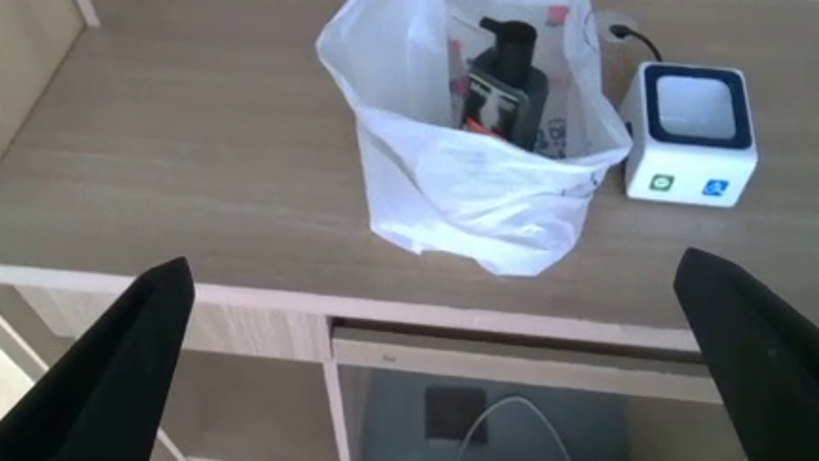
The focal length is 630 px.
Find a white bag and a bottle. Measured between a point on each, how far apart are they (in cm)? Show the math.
White bag: at (476, 198), depth: about 44.9 cm
Bottle: at (507, 92), depth: about 48.1 cm
Difference across the image: about 9.2 cm
Depth difference = 48.1 - 44.9 = 3.2 cm
Total distance = sqrt(difference across the image^2 + depth difference^2) = sqrt(9.2^2 + 3.2^2) = 9.7 cm
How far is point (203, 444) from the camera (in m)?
1.031
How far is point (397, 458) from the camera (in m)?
1.122
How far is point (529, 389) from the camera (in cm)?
119.5
